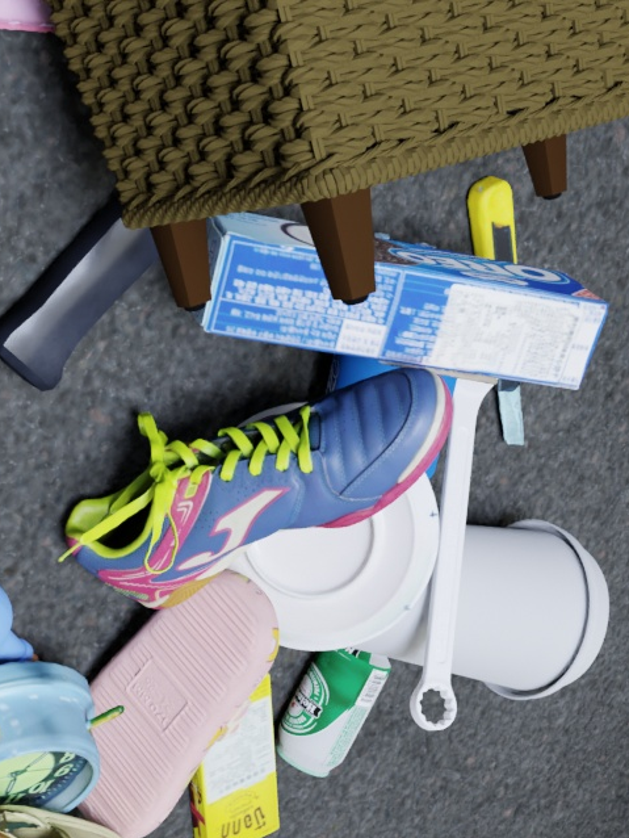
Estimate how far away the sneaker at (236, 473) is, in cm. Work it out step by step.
Opposite edges: (67, 552), (445, 384)
True span across the view ≈ 22.6 cm
Span in pixels = √((445 - 67)² + (552 - 384)²) = 414 px
Focal length ≈ 1200 px
Depth = focal length · true span / span in pixels = 1200 · 22.6 / 414 = 65.5 cm
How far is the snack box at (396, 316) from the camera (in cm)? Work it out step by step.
Opposite edges: (212, 269), (599, 332)
True span across the view ≈ 21.6 cm
Span in pixels = √((599 - 212)² + (332 - 269)²) = 392 px
Depth = focal length · true span / span in pixels = 1200 · 21.6 / 392 = 66.1 cm
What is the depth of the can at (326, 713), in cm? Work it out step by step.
Opposite edges: (360, 650), (297, 769)
True span across the view ≈ 9.7 cm
Span in pixels = √((360 - 297)² + (769 - 650)²) = 135 px
Depth = focal length · true span / span in pixels = 1200 · 9.7 / 135 = 86.2 cm
